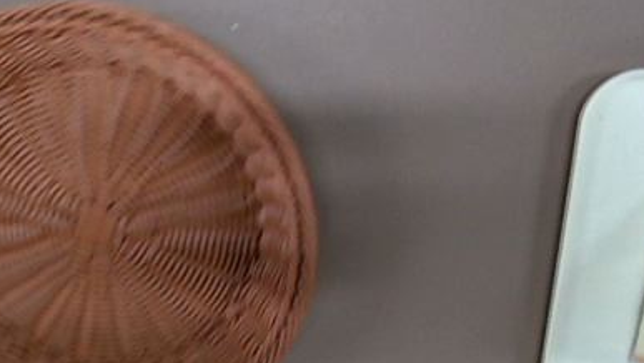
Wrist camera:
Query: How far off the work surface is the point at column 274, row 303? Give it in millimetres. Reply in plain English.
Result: It's 41 mm up.
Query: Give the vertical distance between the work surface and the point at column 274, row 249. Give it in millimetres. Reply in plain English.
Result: Its height is 29 mm.
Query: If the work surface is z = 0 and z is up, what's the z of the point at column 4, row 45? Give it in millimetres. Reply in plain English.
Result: Its height is 39 mm.
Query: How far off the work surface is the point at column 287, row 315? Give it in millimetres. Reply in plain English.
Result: It's 55 mm up.
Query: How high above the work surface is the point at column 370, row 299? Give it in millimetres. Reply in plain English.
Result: Its height is 0 mm.
